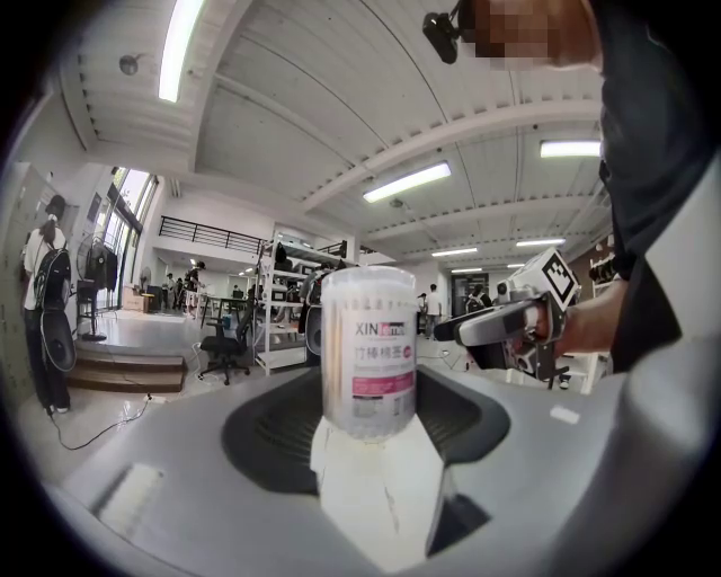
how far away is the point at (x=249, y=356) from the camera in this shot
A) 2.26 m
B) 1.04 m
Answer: A) 2.26 m
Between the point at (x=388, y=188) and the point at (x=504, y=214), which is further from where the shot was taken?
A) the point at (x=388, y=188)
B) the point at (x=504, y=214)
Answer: B) the point at (x=504, y=214)
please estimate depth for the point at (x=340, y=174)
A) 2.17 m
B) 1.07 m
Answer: A) 2.17 m
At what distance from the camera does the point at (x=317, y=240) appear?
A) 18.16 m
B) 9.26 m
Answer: B) 9.26 m
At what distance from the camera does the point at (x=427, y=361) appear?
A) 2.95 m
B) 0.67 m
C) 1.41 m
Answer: A) 2.95 m
